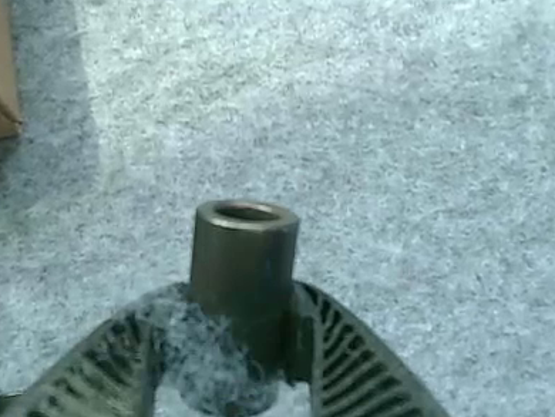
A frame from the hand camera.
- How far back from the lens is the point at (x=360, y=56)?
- 21.2cm.
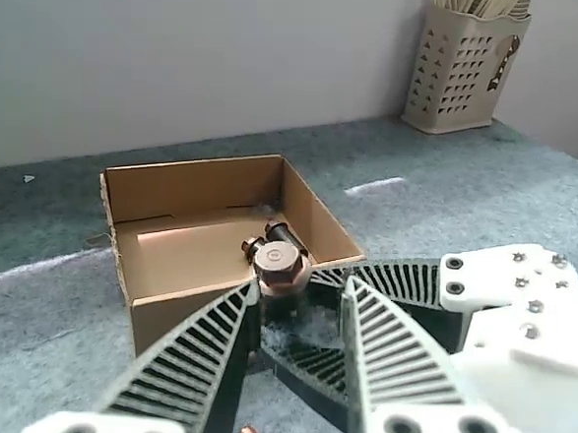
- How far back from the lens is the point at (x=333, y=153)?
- 54.7cm.
